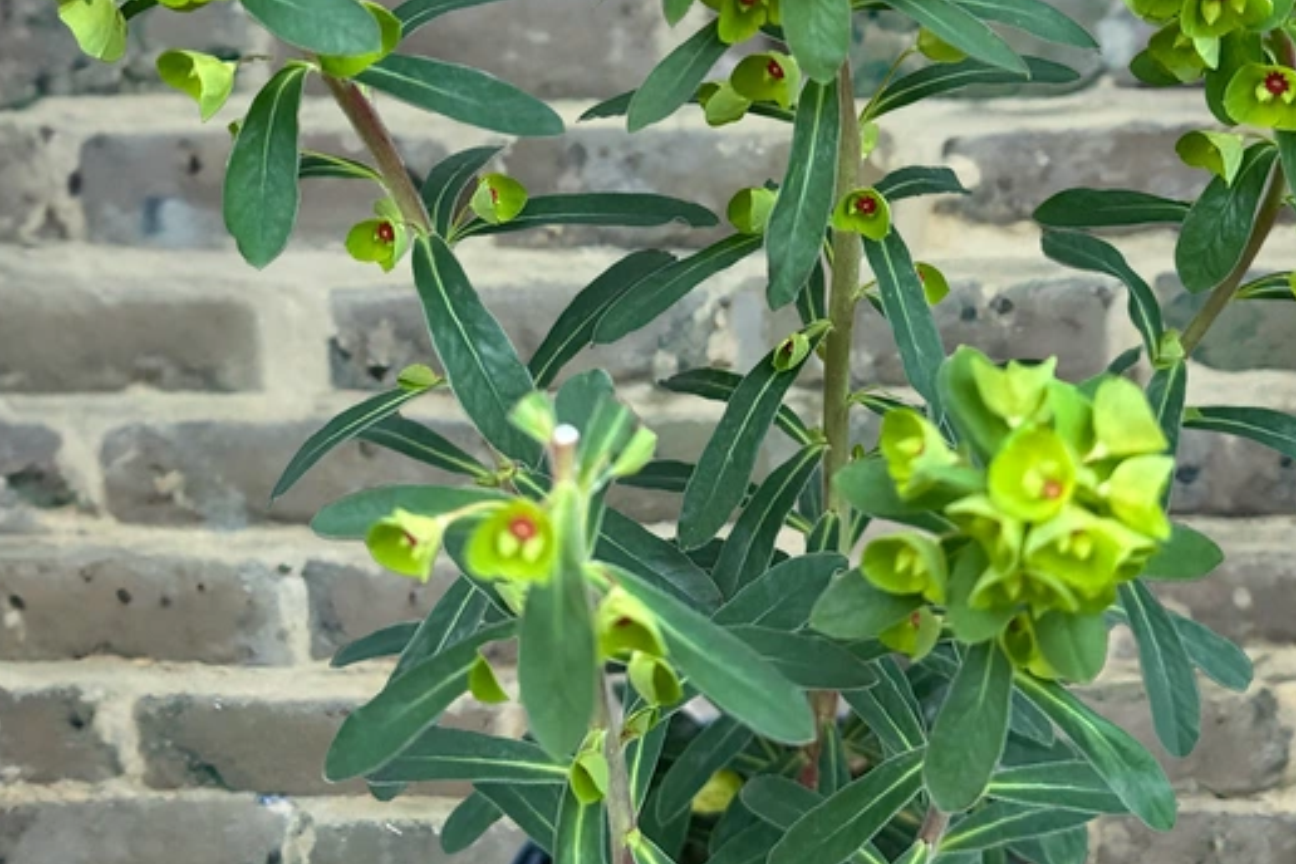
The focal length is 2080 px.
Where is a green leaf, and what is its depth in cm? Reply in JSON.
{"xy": [804, 194], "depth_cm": 77.7}
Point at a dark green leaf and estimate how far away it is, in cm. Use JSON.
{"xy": [264, 169], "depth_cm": 76.9}
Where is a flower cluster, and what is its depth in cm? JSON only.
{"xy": [1020, 511], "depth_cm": 63.9}
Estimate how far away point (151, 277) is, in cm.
124.0
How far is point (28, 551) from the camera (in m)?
1.309
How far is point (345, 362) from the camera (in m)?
1.255
